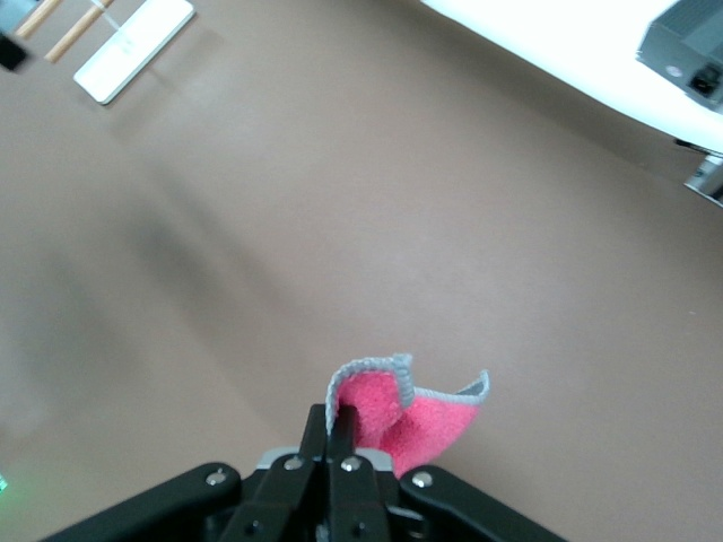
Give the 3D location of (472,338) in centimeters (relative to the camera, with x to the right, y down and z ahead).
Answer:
(12.7, 7.7, 51.1)

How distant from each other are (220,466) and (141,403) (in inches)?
21.74

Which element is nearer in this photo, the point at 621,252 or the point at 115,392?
the point at 621,252

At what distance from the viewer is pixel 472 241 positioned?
1.786ft

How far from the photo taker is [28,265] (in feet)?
2.308

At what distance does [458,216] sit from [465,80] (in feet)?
0.681

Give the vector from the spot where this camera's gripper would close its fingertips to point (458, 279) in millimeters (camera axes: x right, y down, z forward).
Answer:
(125, -52, 371)

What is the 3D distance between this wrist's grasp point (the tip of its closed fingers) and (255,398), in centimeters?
41.8

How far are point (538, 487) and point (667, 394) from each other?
0.165m

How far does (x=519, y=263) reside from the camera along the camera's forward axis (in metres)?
0.523

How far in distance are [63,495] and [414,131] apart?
26.73 inches

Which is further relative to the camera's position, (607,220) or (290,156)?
(290,156)

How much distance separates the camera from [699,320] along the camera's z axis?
0.463m

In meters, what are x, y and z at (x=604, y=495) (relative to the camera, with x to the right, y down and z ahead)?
(0.244, 0.225, 0.438)

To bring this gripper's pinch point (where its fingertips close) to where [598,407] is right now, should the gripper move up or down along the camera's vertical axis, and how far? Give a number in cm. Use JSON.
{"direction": "down", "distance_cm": 8.3}

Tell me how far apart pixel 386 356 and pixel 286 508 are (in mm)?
439

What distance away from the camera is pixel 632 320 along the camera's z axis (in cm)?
47.8

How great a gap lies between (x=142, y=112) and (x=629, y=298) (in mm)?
785

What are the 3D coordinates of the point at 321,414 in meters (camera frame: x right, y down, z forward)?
(-0.015, 0.049, 0.150)

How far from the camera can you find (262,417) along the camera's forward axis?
1.773 ft

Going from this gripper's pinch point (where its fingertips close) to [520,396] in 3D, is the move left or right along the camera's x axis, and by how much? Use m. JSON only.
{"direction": "right", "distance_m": 0.183}

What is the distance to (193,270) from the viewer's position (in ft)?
2.053

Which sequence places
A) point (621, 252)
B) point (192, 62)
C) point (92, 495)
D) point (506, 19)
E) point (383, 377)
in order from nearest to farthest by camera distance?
1. point (383, 377)
2. point (621, 252)
3. point (92, 495)
4. point (506, 19)
5. point (192, 62)

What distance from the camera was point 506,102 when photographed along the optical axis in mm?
588

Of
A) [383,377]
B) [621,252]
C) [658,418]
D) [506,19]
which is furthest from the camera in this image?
[506,19]

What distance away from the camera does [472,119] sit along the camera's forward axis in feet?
1.946

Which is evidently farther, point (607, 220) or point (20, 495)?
point (20, 495)
